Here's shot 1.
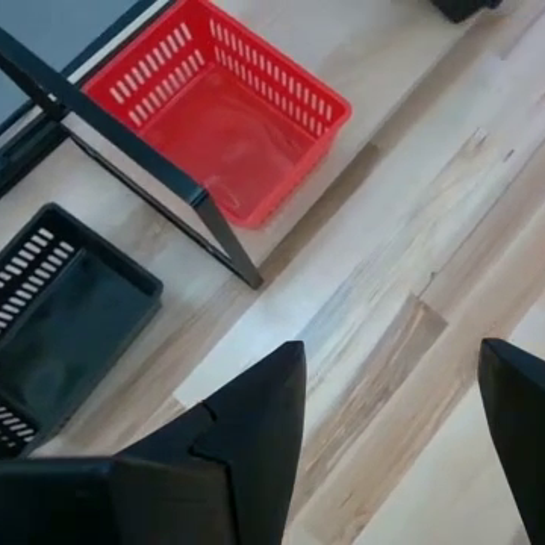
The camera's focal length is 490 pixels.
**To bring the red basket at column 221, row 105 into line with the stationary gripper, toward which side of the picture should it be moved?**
Right.

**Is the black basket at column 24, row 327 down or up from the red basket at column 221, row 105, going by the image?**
Down.

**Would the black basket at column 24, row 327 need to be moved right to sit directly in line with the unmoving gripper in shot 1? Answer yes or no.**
Yes.

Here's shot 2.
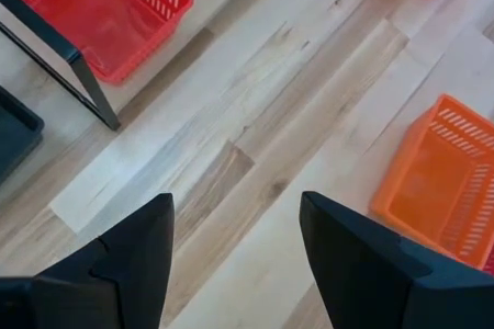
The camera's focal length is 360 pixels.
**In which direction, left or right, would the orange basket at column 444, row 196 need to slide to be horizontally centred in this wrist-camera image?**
Left.

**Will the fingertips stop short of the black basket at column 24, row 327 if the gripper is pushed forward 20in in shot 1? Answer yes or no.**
No.

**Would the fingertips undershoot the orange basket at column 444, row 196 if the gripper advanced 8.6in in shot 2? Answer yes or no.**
Yes.

